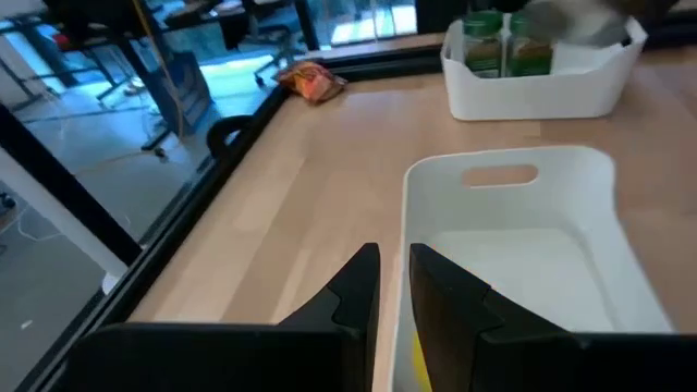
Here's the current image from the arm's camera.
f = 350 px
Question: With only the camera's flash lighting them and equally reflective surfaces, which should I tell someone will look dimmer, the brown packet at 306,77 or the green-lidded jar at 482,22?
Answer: The brown packet

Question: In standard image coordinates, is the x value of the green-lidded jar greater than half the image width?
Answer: Yes

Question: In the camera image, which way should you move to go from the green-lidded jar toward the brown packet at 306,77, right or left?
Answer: Left

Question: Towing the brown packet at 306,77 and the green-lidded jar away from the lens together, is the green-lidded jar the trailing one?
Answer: Yes

